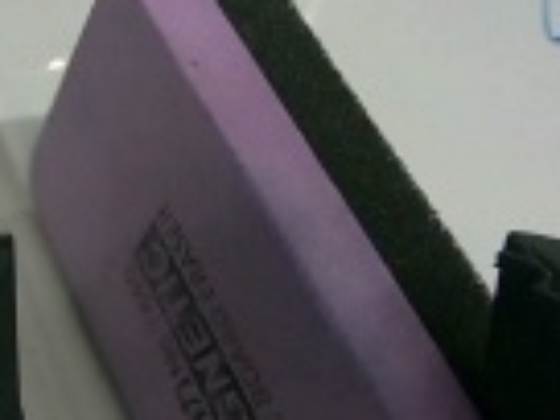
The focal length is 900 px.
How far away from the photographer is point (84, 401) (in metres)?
0.138

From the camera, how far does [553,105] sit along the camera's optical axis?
0.766 ft

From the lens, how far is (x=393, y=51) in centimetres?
22.5

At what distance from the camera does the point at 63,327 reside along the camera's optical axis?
0.477ft

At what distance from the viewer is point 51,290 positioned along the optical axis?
15.1cm

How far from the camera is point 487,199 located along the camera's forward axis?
0.675ft

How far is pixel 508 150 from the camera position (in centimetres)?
21.8

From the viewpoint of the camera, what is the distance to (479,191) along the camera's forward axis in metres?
0.207

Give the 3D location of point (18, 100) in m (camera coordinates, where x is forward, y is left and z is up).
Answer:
(0.177, 0.053, 0.022)

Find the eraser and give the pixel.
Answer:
[269,294]
